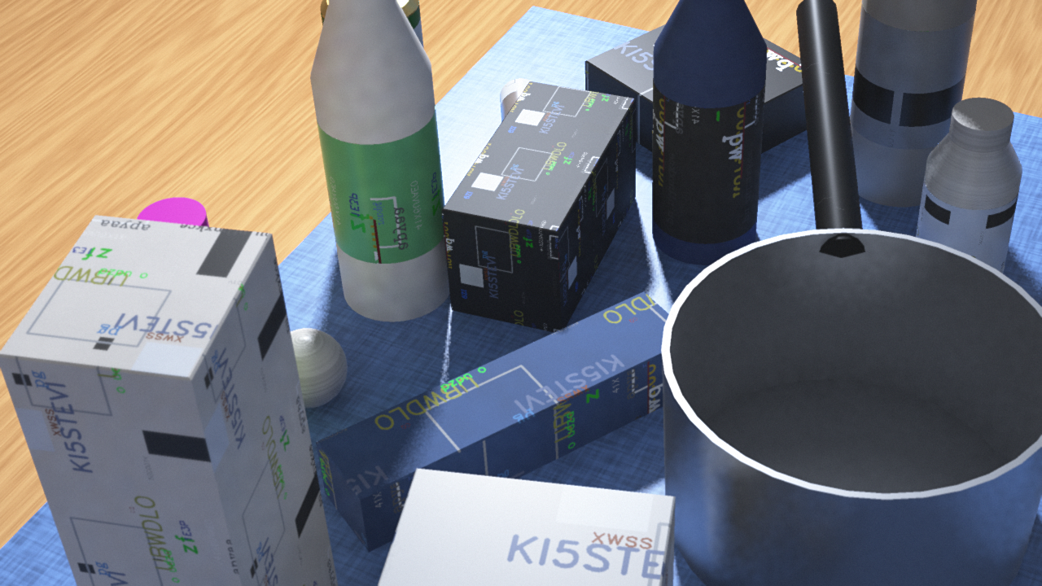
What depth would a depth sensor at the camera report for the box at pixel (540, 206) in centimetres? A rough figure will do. Approx. 81 cm.
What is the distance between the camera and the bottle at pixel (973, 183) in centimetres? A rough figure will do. Approx. 79 cm.
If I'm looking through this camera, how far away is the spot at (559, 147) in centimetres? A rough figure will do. Approx. 84 cm.
